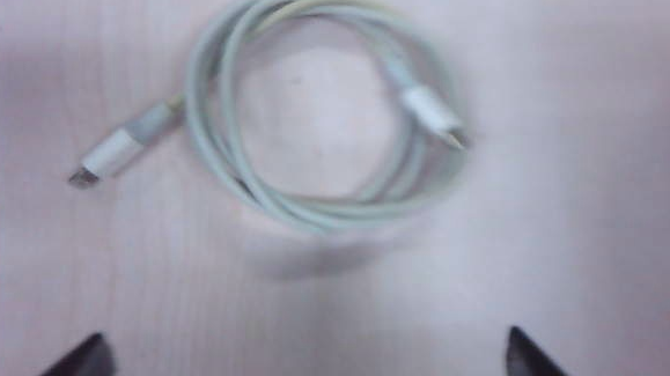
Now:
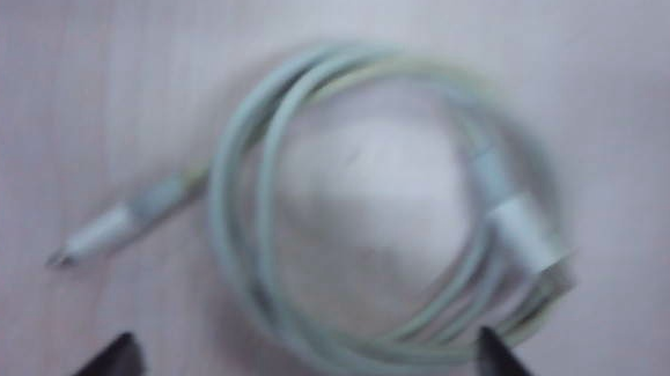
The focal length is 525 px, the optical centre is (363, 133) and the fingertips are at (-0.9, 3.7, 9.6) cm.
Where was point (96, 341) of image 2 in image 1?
[112, 249]
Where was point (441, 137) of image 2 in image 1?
[362, 60]
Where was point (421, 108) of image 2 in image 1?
[341, 39]
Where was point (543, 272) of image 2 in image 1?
[447, 134]
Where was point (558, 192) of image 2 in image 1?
[449, 79]
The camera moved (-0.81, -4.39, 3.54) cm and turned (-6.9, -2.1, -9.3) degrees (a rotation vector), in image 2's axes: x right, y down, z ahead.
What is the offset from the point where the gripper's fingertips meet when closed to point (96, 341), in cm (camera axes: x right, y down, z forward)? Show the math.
In image 1: (112, 249)
Lens distortion: small
Without the rotation = (112, 249) rotated by (6.9, 2.1, 9.3) degrees = (129, 144)
Disparity in y = 144 - 341 = -197 px
Pixels from centre = 144 - 133 = 11 px
Depth = (focal length * move down - pixels from centre * move ahead) / disparity = (525 * (-4.39) - 11 * 3.54) / (-197) = (-2304.75 - 38.94) / (-197) = -2343.69 / (-197) = 11.9 cm
Right of the camera = (x - centre x) * depth / focal length = (96 - 363) * 11.9 / 525 = -6.1 cm
Down from the camera = (y - centre y) * depth / focal length = (341 - 133) * 11.9 / 525 = 4.7 cm
From the fingertips = (right, down, depth) - fingertips = (-6.1, 4.7, 11.9) - (-0.9, 3.7, 9.6) = (-5.2, 1.0, 2.3) cm
Between the fingers? no
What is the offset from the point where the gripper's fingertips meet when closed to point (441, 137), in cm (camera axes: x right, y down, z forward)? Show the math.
In image 1: (362, 60)
Lens distortion: small
Without the rotation = (362, 60) rotated by (6.9, 2.1, 9.3) degrees = (399, -3)
Disparity in y = -3 - 137 = -140 px
Pixels from centre = -3 - 133 = -136 px
Depth = (focal length * move down - pixels from centre * move ahead) / disparity = (525 * (-4.39) - (-136) * 3.54) / (-140) = (-2304.75 - (-481.44)) / (-140) = -1823.31 / (-140) = 13.0 cm
Right of the camera = (x - centre x) * depth / focal length = (441 - 363) * 13.0 / 525 = 1.9 cm
Down from the camera = (y - centre y) * depth / focal length = (137 - 133) * 13.0 / 525 = 0.1 cm
From the fingertips = (right, down, depth) - fingertips = (1.9, 0.1, 13.0) - (-0.9, 3.7, 9.6) = (2.8, -3.6, 3.4) cm
Between the fingers? no
